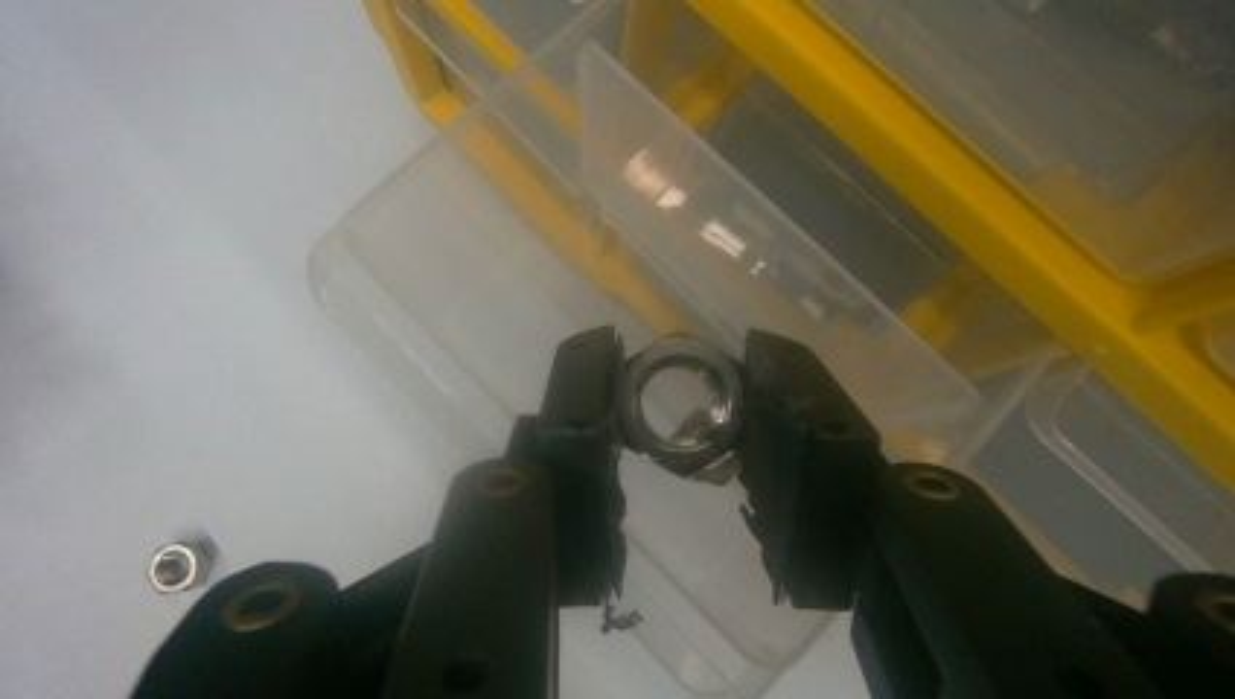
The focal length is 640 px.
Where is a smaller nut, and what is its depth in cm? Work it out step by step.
Position in the image: (182, 560)
Edge pixels: (176, 543), (188, 591)
Apparent span = sqrt((188 - 176)**2 + (591 - 543)**2) = 49 px
Real span ~ 2.2 cm
Depth = focal length * real span / apparent span = 640 * 2.2 / 49 = 28.7 cm
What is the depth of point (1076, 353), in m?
0.12
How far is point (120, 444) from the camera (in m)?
0.30
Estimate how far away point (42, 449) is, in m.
0.30
